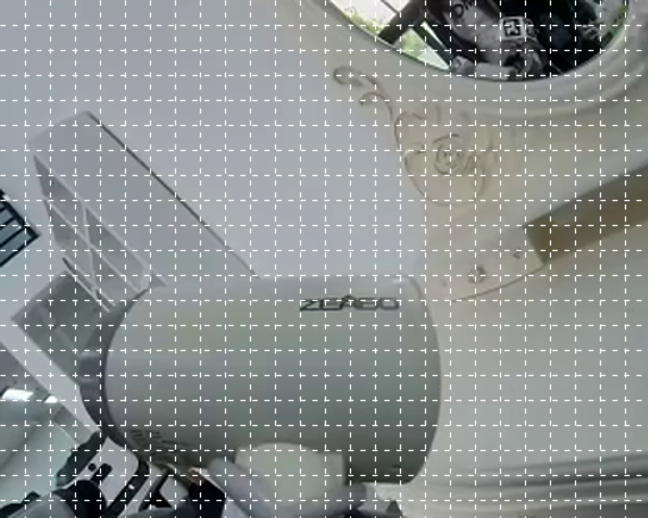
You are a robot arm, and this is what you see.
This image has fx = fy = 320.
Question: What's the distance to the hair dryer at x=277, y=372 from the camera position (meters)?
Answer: 0.088 metres.

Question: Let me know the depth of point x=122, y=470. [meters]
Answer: About 1.467 metres.

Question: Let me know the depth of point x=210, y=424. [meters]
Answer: Depth: 0.084 metres.

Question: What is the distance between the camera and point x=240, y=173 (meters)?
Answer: 0.796 metres or so.

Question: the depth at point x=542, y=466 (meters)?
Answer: That's 0.201 metres.

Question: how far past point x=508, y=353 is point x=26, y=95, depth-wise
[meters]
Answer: Roughly 0.739 metres.

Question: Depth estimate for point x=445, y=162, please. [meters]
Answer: Its depth is about 0.519 metres.

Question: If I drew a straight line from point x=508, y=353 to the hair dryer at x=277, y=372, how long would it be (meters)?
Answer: About 0.348 metres, straight-line.

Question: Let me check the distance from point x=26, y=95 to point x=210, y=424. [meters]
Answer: I'd say 1.862 metres.

